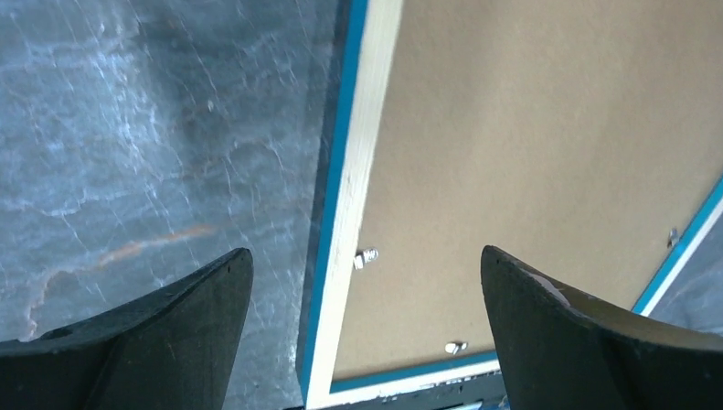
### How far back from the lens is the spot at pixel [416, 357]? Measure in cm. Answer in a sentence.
The distance from the camera to the spot at pixel [416, 357] is 30.7cm.

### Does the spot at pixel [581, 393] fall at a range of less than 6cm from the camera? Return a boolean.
False

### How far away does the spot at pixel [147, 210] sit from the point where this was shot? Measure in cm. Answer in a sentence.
The spot at pixel [147, 210] has a depth from the camera of 18.5cm.

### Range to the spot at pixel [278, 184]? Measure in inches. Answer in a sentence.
The spot at pixel [278, 184] has a depth from the camera of 7.9in.

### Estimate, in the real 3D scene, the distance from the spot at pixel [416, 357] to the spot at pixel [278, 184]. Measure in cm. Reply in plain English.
Straight-line distance, the spot at pixel [416, 357] to the spot at pixel [278, 184]: 18.8cm.

